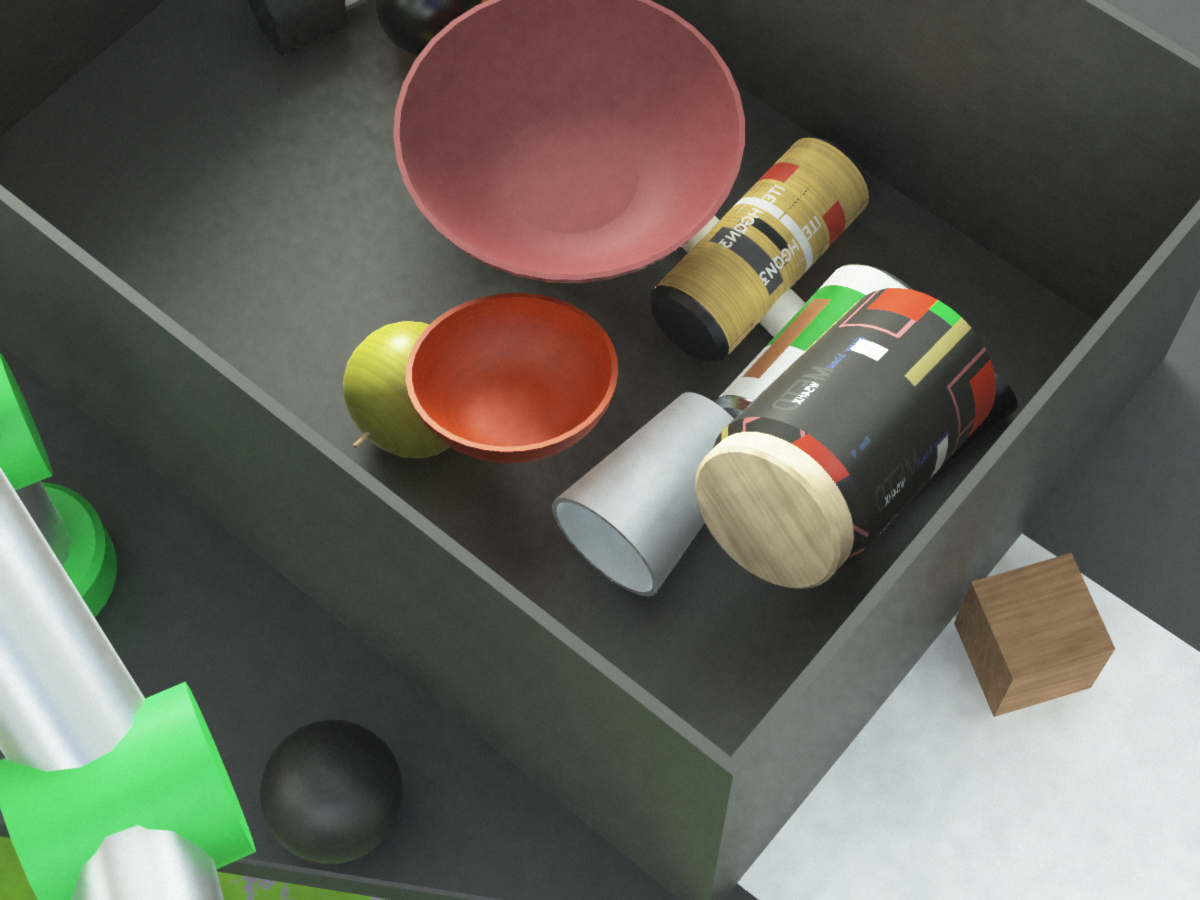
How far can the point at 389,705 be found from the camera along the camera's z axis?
98.1cm

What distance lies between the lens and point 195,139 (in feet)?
3.728

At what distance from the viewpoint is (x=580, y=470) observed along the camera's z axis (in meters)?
1.038

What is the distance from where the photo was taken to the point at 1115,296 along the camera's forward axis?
3.451 ft

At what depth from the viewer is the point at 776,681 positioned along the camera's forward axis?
0.983m

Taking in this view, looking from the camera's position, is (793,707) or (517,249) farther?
(517,249)

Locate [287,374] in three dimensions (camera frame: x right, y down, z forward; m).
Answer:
(-0.169, -0.041, 1.065)

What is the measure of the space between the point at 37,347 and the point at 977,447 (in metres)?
0.495

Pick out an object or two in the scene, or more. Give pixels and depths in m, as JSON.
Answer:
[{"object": "ball", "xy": [331, 791], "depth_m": 0.893}, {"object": "bowl", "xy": [569, 135], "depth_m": 1.028}]

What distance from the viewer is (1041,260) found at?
3.523 feet

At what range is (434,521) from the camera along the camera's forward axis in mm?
1024

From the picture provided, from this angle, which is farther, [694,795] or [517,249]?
[517,249]

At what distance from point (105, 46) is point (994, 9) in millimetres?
528

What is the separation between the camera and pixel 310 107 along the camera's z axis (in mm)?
1147

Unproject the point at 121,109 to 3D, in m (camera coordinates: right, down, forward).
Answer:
(-0.279, -0.198, 1.146)

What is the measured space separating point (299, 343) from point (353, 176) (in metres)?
0.113

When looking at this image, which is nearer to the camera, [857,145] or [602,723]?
[602,723]

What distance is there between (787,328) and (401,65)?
309 mm
